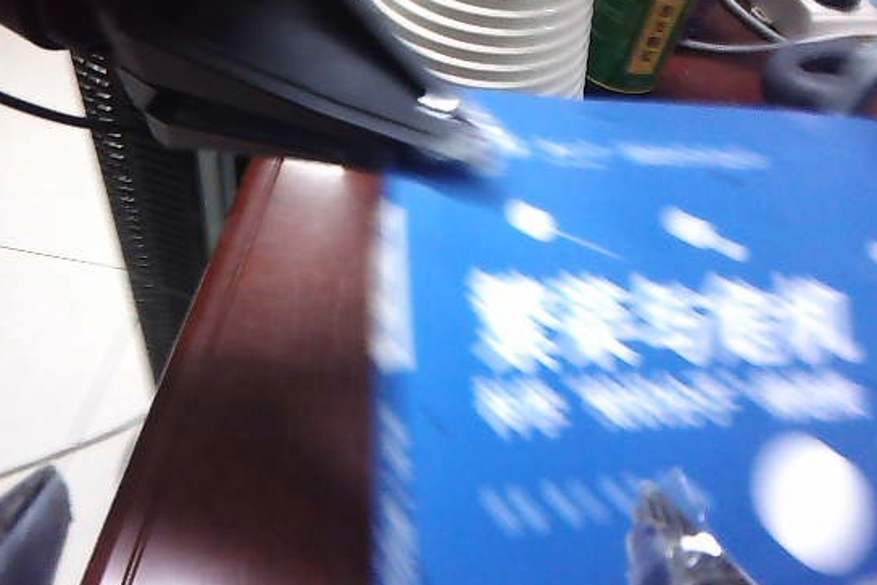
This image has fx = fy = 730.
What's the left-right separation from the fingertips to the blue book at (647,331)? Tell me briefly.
Taken left-right from the claw, the blue book at (647,331) is located 2.3in right.
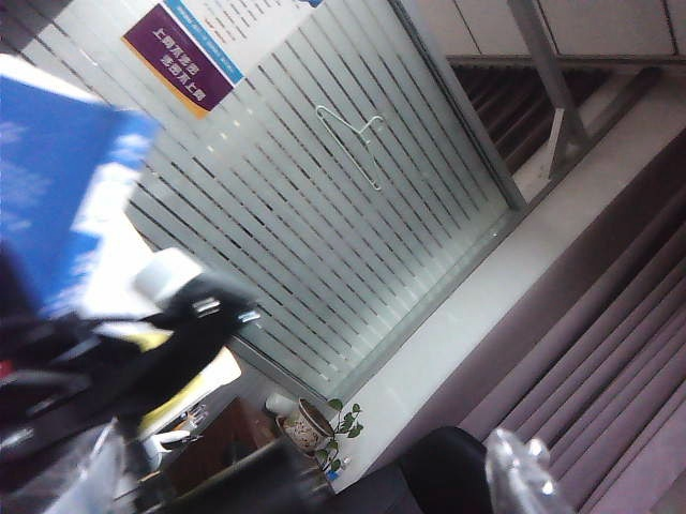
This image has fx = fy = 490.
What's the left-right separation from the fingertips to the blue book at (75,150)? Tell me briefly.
Taken left-right from the claw, the blue book at (75,150) is located 5.3in left.
